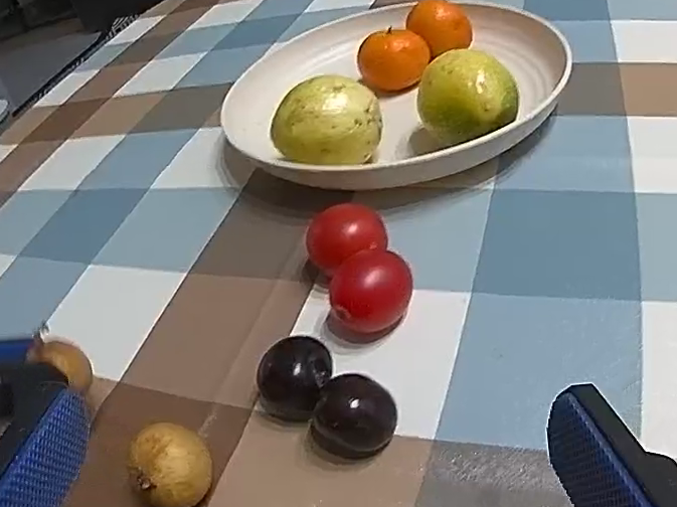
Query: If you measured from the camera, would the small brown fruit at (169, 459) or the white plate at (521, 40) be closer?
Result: The small brown fruit
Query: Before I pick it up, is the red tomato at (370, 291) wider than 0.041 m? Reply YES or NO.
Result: NO
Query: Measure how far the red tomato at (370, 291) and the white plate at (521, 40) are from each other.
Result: 0.221 m
